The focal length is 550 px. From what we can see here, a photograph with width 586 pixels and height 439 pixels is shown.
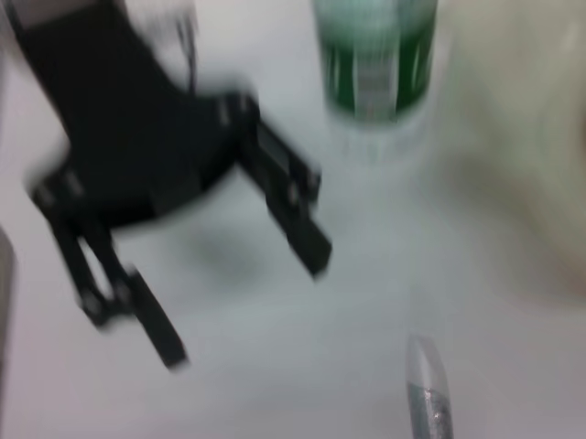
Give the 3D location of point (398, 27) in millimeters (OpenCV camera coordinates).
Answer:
(44, -86, 247)

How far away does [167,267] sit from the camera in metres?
0.30

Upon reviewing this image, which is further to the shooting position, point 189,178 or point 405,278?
point 405,278

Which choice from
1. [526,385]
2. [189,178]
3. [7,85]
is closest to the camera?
[189,178]

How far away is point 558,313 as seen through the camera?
0.26m

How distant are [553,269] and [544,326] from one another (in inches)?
1.18

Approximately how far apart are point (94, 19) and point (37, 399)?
182mm

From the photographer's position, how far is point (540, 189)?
0.957 feet

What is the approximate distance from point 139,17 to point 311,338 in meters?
0.28

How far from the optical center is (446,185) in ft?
0.99

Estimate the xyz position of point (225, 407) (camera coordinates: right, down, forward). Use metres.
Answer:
(-0.034, 0.087, 0.258)

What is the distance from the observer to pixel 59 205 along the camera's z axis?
18.1 cm

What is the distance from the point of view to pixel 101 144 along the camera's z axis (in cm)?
18.8

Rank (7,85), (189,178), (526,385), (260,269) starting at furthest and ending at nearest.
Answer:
(7,85), (260,269), (526,385), (189,178)

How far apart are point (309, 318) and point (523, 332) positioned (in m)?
0.10

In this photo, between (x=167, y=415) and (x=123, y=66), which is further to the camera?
(x=167, y=415)

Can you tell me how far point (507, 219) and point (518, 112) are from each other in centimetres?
6.9

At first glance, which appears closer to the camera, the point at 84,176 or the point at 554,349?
the point at 84,176

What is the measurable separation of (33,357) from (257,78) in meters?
0.21

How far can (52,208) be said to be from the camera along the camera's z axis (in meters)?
0.18

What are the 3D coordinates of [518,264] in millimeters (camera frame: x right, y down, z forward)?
(108, 21, 274)

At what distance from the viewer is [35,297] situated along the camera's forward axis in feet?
1.00

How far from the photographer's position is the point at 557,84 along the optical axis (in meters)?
0.32
